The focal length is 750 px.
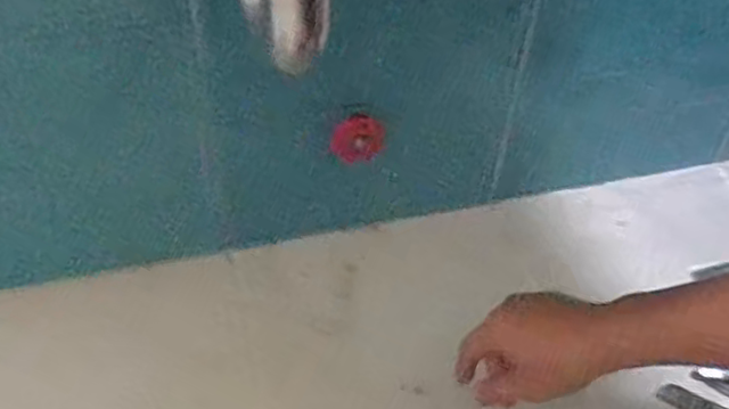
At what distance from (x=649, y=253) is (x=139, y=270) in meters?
0.580

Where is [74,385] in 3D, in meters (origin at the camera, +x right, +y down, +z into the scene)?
(-0.264, 0.165, 0.681)

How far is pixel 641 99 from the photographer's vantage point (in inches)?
35.92

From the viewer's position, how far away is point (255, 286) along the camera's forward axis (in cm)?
77.3

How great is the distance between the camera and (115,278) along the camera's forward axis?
2.509ft

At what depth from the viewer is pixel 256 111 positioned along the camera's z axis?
70.1 cm

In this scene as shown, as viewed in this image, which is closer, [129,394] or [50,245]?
[129,394]

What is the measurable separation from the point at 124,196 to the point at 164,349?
15.6cm

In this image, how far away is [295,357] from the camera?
721mm

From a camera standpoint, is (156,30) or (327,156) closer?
(156,30)

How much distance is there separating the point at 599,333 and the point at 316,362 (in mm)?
303

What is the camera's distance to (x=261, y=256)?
804 millimetres

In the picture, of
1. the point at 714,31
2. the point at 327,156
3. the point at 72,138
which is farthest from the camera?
the point at 714,31

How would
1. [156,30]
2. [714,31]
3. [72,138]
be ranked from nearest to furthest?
[156,30] < [72,138] < [714,31]

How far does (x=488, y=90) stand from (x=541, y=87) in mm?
73

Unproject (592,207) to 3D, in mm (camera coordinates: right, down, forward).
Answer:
(271, 4, 876)

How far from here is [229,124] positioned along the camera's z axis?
0.709 m

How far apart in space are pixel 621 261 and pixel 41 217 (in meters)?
0.638

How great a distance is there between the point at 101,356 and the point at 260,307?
0.155m

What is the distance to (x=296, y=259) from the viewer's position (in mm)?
806

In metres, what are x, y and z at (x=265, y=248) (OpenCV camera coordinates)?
(-0.107, 0.048, 0.810)

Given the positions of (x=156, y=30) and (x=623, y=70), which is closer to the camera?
(x=156, y=30)

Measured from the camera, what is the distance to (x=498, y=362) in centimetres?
56.8
